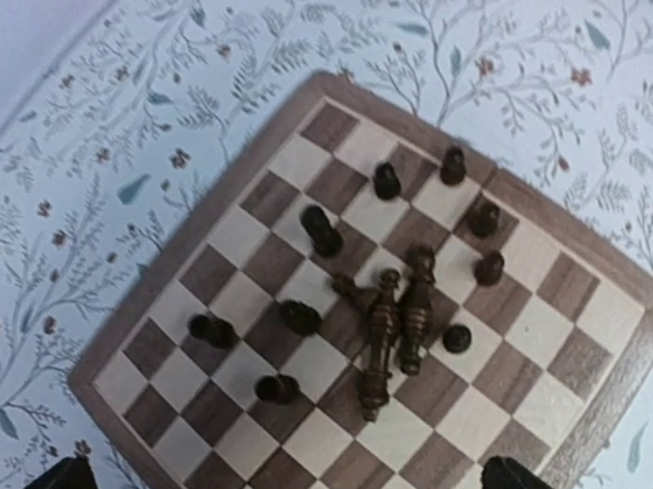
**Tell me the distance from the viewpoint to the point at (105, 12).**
about 0.432 m

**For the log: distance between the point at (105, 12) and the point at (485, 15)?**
about 0.390 m

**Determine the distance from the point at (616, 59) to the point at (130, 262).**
about 0.408 m

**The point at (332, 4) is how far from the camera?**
about 0.363 m

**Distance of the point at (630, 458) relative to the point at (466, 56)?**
about 0.296 m

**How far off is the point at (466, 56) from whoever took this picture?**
about 0.323 m

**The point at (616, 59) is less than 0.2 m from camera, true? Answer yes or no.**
no

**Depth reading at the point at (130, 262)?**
about 0.325 m

